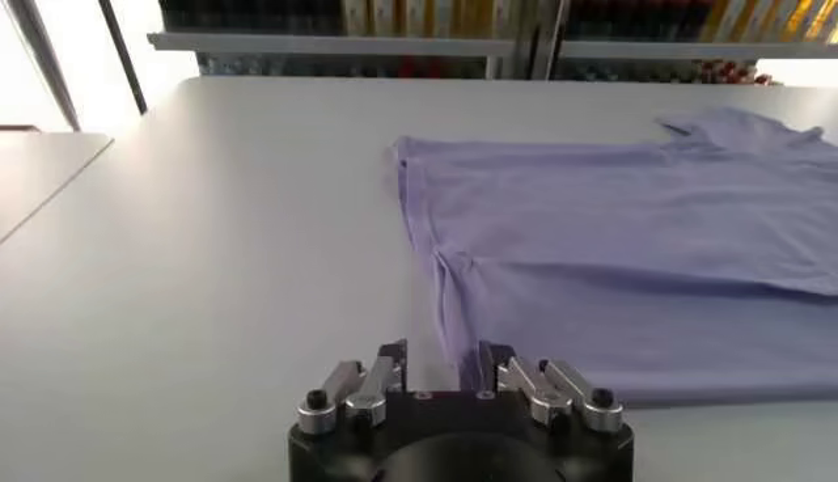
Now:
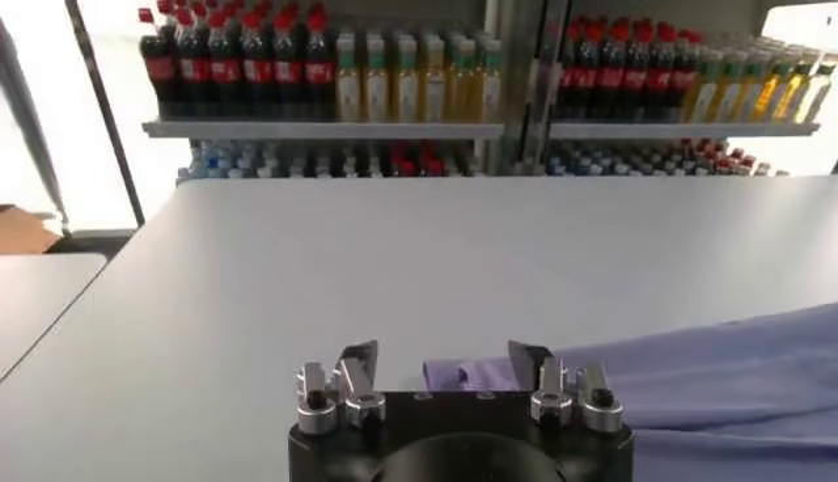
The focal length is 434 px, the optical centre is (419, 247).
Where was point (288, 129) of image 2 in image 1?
[293, 42]
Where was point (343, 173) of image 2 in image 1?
hidden
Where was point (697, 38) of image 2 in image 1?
out of view
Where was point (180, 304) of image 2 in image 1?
[181, 176]
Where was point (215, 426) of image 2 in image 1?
[211, 266]
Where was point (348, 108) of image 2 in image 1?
[354, 20]
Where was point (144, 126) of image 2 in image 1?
[149, 37]
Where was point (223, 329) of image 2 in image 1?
[220, 196]
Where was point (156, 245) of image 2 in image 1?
[160, 130]
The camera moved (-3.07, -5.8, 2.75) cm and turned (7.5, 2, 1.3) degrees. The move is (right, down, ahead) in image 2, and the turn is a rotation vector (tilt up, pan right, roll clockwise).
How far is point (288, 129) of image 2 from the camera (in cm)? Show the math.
In image 1: (293, 42)
Lens distortion: small
Without the rotation = (293, 42) rotated by (-7.5, -2, -1.3) degrees = (279, 109)
Parallax in y = 109 − 129 = -20 px
Pixels from centre = 109 − 247 = -138 px
Depth = (focal length × move down − pixels from centre × move ahead) ÷ parallax = (434 × (-5.8) − (-138) × 2.75) ÷ (-20) = (-2517.2 − (-379.5)) ÷ (-20) = -2137.7 ÷ (-20) = 106.9 cm
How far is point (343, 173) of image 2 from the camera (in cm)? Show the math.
In image 1: hidden, so can't triangulate
Estimated depth ≈ 122.3 cm
